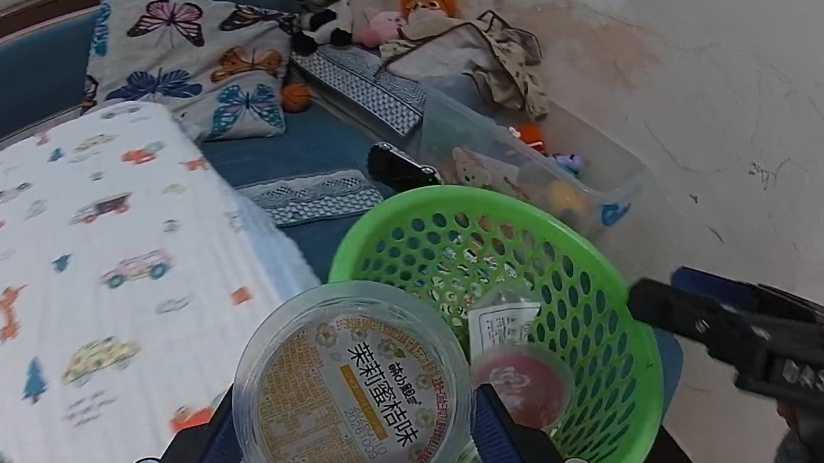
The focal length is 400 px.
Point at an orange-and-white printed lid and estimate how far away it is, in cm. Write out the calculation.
Location: (352, 400)
Opposite edges: (232, 405), (470, 394)
Span in the image = sqrt((470 - 232)^2 + (405 - 394)^2) = 238 px
Real span ≈ 6.7 cm
Depth = focal length * real span / span in the image = 400 * 6.7 / 238 = 11.3 cm
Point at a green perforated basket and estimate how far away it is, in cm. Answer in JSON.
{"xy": [608, 315], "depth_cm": 31.2}
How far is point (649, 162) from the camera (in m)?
0.644
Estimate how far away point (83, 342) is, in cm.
20.0
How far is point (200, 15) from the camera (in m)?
0.837
